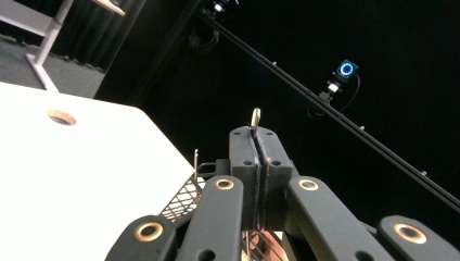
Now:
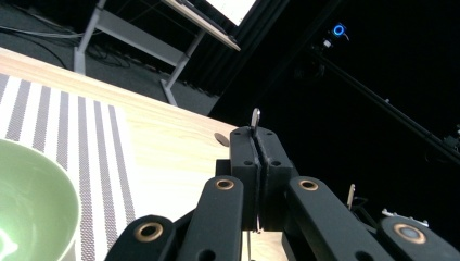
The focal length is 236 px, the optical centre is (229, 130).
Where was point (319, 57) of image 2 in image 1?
[211, 21]
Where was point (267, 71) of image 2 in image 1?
[159, 39]
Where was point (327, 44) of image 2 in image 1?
[218, 8]
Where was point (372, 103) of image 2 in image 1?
[263, 67]
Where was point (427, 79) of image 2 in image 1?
[305, 41]
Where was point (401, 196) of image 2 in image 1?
[292, 150]
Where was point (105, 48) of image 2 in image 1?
out of view
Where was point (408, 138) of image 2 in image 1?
[294, 97]
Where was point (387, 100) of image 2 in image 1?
[275, 63]
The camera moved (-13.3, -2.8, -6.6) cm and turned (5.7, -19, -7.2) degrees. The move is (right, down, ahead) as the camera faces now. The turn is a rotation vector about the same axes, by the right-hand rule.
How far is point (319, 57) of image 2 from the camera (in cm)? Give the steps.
Match in image 1: (211, 21)
Lens distortion: small
Without the rotation = (211, 21) rotated by (-5.7, 19, 7.2) degrees = (302, 48)
Shift in x = 302 - 319 = -17 px
Pixels from centre = 302 - 229 = 73 px
Depth = (focal length * move right - pixels from centre * move ahead) / shift = (236 * (-13.3) - 73 * (-6.6)) / (-17) = (-3138.8 - (-481.8)) / (-17) = -2657 / (-17) = 156.3 cm
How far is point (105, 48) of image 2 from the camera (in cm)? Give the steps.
Match in image 1: out of view, so can't triangulate
Depth: about 209.4 cm
